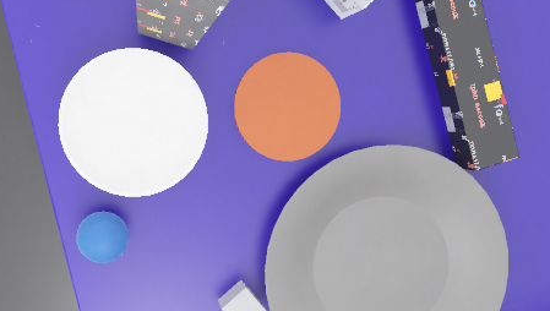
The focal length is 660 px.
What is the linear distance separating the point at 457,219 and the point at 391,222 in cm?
6.4

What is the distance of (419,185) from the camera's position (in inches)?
25.07

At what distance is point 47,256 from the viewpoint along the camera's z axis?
1.480 meters

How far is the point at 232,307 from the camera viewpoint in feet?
1.932

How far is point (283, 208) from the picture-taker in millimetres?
598

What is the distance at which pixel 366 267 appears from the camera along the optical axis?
63.8 centimetres

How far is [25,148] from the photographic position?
1455mm

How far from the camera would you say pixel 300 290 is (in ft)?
2.038

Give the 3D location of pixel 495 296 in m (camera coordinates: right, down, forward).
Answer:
(0.210, 0.136, 0.647)

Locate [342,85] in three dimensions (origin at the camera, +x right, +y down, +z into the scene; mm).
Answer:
(63, -66, 626)

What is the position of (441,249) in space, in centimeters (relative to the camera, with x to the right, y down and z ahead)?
(16.1, 9.1, 65.2)

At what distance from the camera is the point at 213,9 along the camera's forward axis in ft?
1.212

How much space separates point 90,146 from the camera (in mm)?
574
